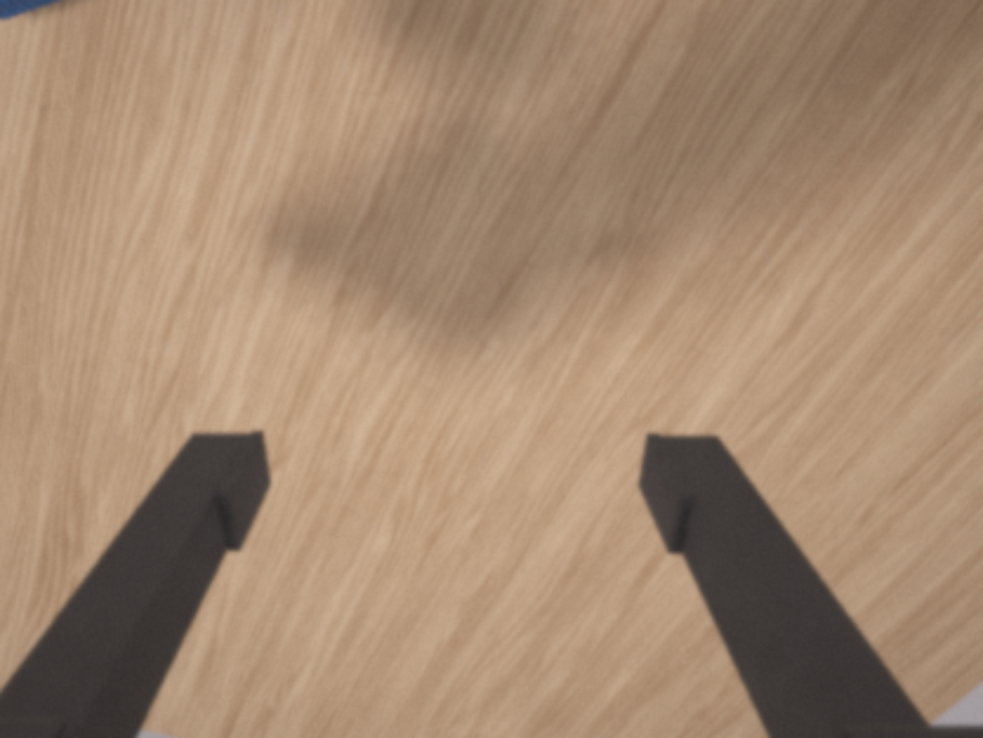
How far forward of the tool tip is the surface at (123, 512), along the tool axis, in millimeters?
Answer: The surface at (123, 512): 159 millimeters.
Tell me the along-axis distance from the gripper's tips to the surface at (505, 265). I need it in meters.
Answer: 0.165 meters or so.
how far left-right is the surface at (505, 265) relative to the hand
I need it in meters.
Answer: My estimate is 0.023 meters to the right.
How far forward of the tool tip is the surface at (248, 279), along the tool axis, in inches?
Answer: Looks like 6.3 inches.
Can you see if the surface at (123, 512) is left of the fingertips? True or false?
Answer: true
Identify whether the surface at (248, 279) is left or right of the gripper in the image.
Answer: Going by the photo, left.
